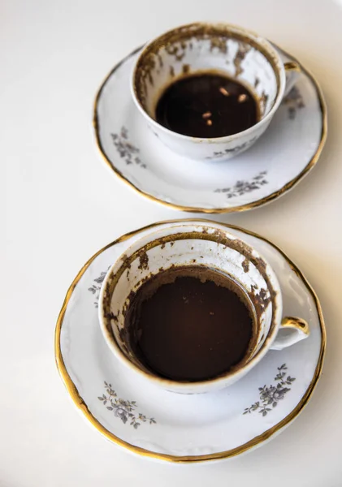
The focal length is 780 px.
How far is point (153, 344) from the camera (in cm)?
33.8
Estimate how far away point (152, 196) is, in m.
0.38
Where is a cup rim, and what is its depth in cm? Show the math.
Position in the image: (175, 383)
Opposite edges: (101, 289), (275, 336)
Size in the image = √((275 - 101)² + (336 - 289)²) = 180 px
Actual size ≈ 7.1 cm
Depth = focal length × actual size / size in the image = 780 × 7.1 / 180 = 30.8 cm
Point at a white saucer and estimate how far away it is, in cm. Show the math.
Position in the image: (182, 412)
Opposite edges: (58, 366), (316, 381)
Size in the image = √((316 - 58)² + (381 - 366)²) = 258 px
Actual size ≈ 11.0 cm
Depth = focal length × actual size / size in the image = 780 × 11.0 / 258 = 33.3 cm
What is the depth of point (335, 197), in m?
0.40
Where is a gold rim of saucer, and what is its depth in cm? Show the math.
Position in the image: (169, 457)
Opposite edges: (57, 357), (320, 367)
Size in the image = √((320 - 57)² + (367 - 357)²) = 263 px
Actual size ≈ 10.9 cm
Depth = focal length × actual size / size in the image = 780 × 10.9 / 263 = 32.3 cm
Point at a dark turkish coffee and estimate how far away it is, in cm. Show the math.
Position in the image: (190, 324)
Opposite edges: (125, 322), (253, 325)
Size in the image = √((253 - 125)² + (325 - 322)²) = 128 px
Actual size ≈ 5.6 cm
Depth = focal length × actual size / size in the image = 780 × 5.6 / 128 = 34.1 cm
